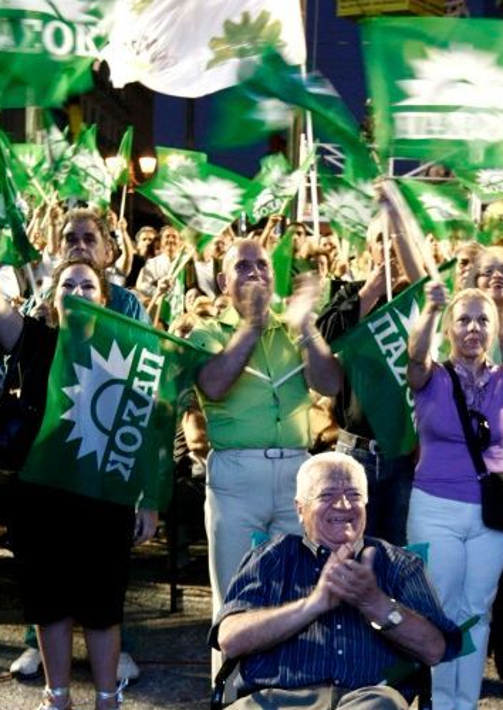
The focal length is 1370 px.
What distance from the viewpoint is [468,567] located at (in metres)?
5.22

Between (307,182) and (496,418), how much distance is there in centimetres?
484

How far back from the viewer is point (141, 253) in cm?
1390

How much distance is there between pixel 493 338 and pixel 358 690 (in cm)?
189

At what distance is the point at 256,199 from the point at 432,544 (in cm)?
507

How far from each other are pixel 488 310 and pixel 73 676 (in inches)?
98.3

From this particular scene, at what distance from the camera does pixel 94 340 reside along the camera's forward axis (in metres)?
5.14

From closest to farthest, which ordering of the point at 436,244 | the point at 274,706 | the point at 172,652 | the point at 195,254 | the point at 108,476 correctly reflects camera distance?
the point at 274,706, the point at 108,476, the point at 172,652, the point at 436,244, the point at 195,254

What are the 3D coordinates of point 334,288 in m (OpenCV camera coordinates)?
(0.46, -0.36, 7.56)

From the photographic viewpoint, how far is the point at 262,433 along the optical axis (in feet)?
17.1

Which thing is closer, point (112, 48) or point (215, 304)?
point (112, 48)

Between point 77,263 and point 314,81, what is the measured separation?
1170mm

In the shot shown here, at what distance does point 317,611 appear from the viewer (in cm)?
391

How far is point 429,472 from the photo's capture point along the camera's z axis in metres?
5.24

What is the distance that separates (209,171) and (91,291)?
169 inches

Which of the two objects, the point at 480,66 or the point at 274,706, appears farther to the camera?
the point at 480,66

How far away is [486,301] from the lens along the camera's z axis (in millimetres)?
5264

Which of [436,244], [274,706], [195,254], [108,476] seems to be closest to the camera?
[274,706]

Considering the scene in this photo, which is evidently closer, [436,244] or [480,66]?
[480,66]

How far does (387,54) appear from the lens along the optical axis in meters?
5.44

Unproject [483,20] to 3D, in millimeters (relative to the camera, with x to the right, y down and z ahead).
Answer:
(963, -1383, 5772)

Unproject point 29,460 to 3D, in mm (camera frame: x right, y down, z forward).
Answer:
(-828, 394, 5076)

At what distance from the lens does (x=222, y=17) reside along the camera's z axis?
575cm
